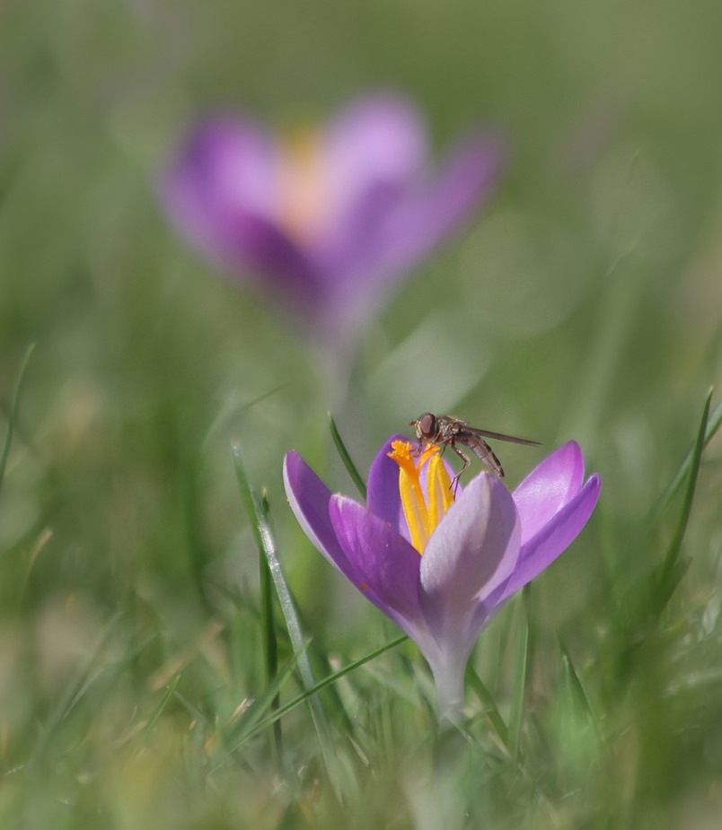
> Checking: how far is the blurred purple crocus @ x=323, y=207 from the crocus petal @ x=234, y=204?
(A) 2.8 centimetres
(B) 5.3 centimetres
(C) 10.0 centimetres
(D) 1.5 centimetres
D
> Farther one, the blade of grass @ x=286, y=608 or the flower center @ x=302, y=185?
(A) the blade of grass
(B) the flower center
B
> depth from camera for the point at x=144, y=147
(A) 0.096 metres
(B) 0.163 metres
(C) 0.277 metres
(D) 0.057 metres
C
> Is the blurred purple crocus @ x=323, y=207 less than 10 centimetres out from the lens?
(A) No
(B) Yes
A
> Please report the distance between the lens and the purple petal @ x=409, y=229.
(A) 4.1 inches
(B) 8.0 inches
B
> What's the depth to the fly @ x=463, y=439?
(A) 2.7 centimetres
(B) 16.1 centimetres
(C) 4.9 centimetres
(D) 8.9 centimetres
B
